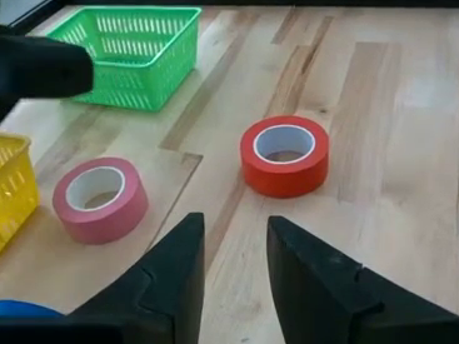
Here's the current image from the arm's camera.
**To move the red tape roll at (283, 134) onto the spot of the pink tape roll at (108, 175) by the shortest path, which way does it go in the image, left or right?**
left

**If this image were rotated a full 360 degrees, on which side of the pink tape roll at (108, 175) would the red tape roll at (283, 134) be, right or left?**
right

